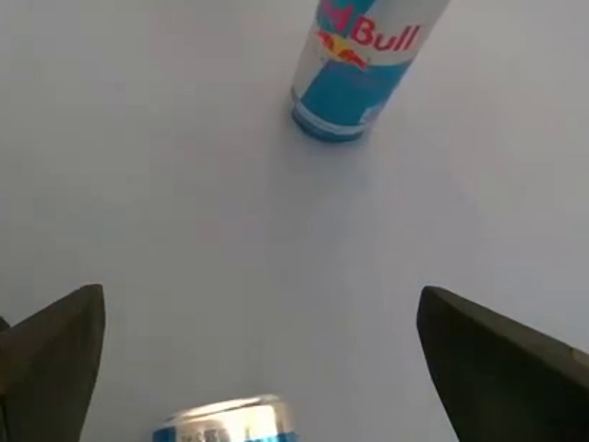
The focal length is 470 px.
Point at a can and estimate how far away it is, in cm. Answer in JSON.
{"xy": [384, 2], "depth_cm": 18.5}
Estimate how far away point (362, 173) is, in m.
0.264
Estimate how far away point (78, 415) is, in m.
0.089
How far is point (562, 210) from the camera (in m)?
0.265
